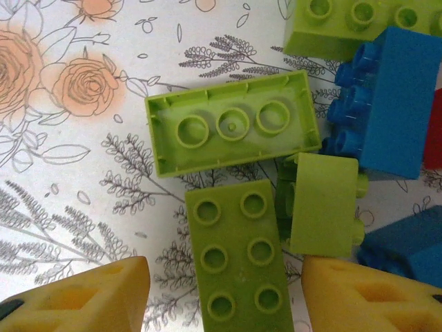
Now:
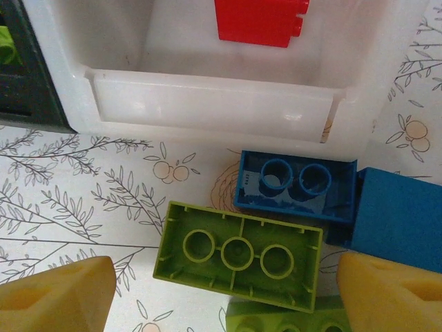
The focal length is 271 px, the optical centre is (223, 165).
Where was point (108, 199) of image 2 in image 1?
out of view
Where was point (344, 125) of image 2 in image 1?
out of view
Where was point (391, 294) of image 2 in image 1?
on the gripper
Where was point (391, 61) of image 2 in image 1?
out of view
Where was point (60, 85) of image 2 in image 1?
out of view
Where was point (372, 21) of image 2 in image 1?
out of view
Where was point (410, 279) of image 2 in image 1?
on the gripper
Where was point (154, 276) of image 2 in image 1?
moved
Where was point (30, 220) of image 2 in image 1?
out of view
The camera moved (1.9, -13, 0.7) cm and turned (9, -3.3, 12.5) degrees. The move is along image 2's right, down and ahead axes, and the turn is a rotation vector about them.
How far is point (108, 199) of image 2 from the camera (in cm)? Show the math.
In image 1: out of view, so can't triangulate
Estimated depth ≈ 14.0 cm
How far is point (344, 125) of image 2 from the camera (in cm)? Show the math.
In image 1: out of view, so can't triangulate
Estimated depth ≈ 9.7 cm
